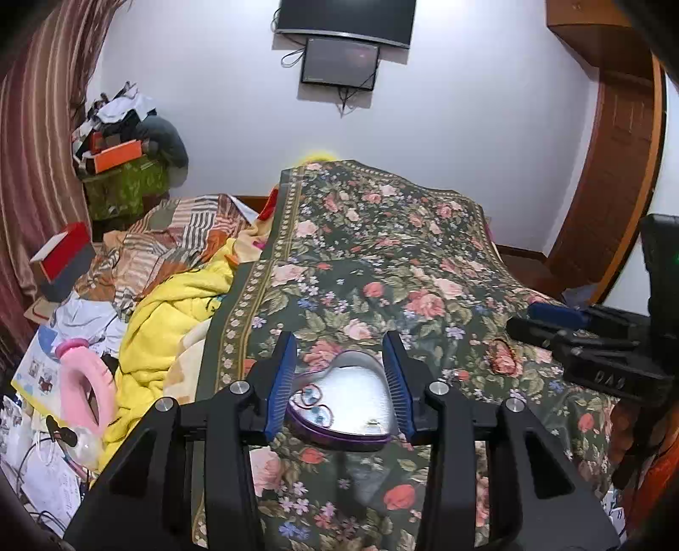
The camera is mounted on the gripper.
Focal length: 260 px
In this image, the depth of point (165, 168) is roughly 1293 millimeters.
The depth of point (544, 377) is 264 millimeters.
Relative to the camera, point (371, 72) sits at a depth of 1080 millimeters.
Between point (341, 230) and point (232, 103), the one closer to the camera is point (341, 230).
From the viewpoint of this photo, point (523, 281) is 1658 millimeters away.
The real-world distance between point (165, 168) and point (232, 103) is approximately 591 millimeters.
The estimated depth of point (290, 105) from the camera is 1235 millimeters.
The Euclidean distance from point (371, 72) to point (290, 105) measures 484 millimeters.
